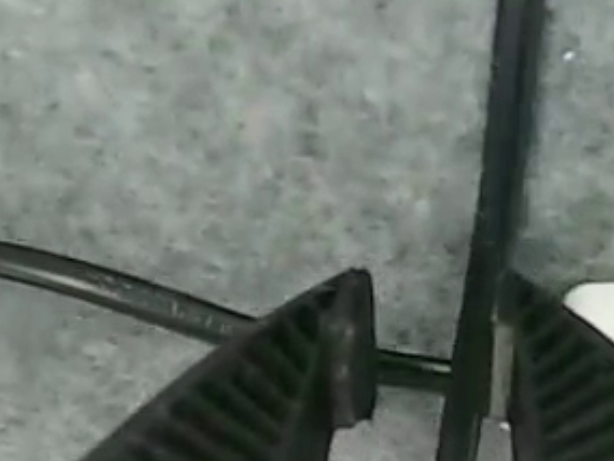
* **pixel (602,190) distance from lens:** 12 cm
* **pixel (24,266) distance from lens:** 15 cm
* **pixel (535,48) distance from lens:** 11 cm
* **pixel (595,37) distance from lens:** 11 cm
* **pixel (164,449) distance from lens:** 10 cm
